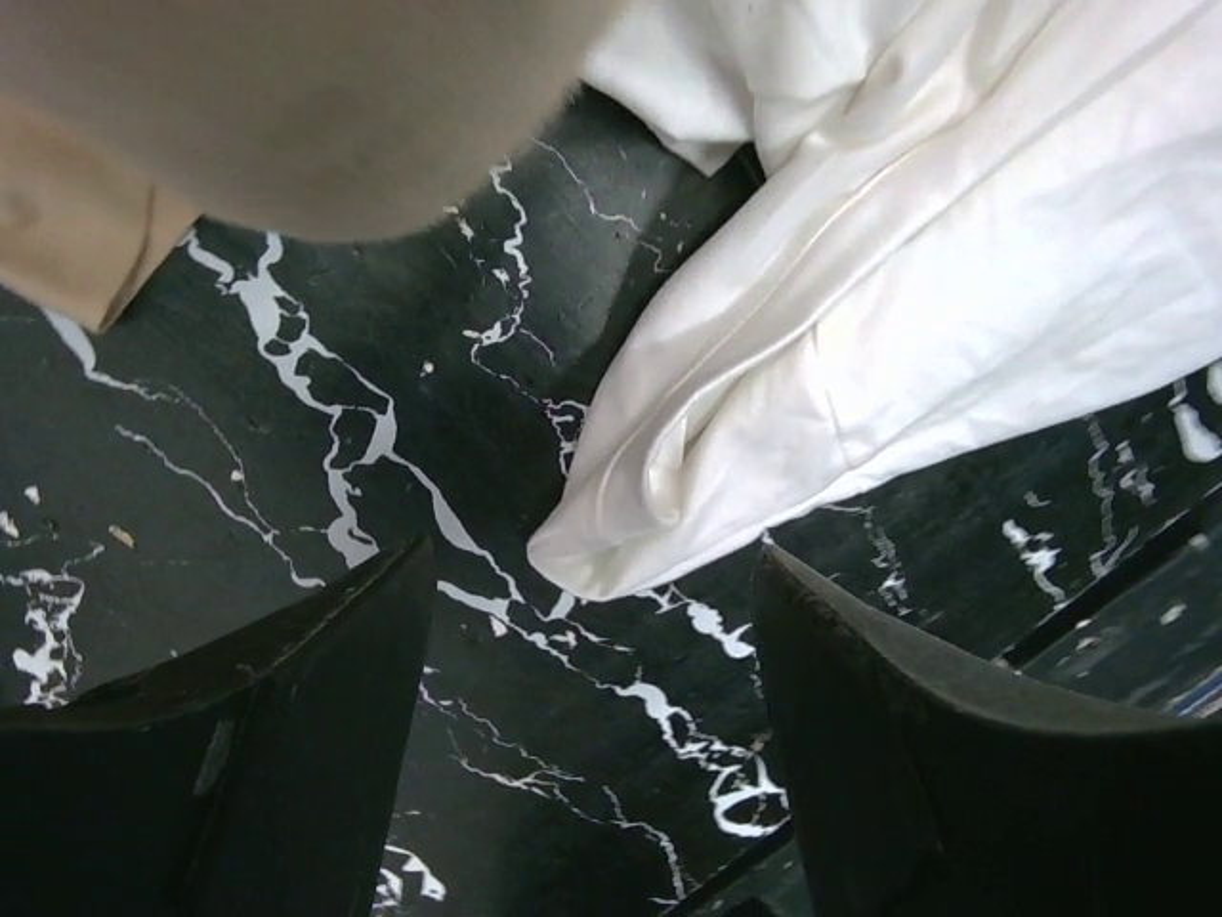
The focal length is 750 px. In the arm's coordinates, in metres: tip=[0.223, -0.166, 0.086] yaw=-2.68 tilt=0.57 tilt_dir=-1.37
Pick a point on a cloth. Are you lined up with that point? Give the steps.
Cloth: at (969, 262)
Going straight down, the gripper lands at: (552, 452)
Error right in the picture ≈ 0.084 m
Error up in the picture ≈ 0.056 m
Picture right, in the arm's axes = (cos(yaw), sin(yaw)) = (cos(-2.68), sin(-2.68)) = (-0.895, -0.445)
Picture up, in the arm's axes = (-sin(yaw), cos(yaw)) = (0.445, -0.895)
Move = error right · picture right + error up · picture up = 0.084 · (-0.895, -0.445) + 0.056 · (0.445, -0.895) = (-0.050, -0.088) m
Target = tip + move = (0.223, -0.166) + (-0.050, -0.088) = (0.173, -0.254) m
Distance to move = √((-0.050)² + (-0.088)²) = 0.101 m
Lined up (within 0.02 m)? 0.101 ≥ 0.02, so no
